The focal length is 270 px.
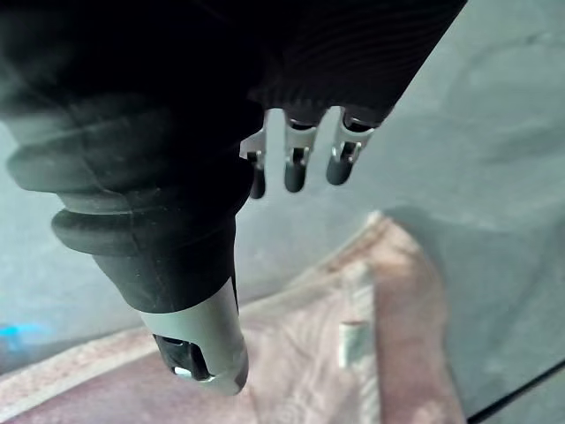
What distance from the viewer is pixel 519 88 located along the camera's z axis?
1.075 ft

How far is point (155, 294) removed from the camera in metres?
0.069

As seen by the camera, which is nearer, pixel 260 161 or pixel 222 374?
pixel 222 374

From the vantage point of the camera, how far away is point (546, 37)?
0.335 m

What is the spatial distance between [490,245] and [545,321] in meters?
0.153

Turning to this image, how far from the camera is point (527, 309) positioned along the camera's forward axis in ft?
1.155

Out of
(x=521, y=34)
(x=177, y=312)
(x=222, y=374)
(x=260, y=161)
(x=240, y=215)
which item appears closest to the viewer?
(x=177, y=312)

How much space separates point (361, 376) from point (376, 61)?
30.4 cm

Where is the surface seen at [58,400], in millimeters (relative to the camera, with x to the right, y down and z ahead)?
(-181, 147, 222)

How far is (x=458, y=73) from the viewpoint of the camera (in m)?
0.304

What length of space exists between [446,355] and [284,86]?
0.374 meters

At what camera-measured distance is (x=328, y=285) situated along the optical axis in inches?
11.05

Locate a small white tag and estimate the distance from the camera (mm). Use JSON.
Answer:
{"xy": [350, 343], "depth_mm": 282}

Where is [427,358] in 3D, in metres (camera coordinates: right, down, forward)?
(0.180, 0.158, 0.317)

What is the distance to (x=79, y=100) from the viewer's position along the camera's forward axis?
0.040 m

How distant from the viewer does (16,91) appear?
3.8 centimetres

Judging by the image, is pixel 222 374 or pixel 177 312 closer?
pixel 177 312

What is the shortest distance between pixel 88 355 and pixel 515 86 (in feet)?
1.775
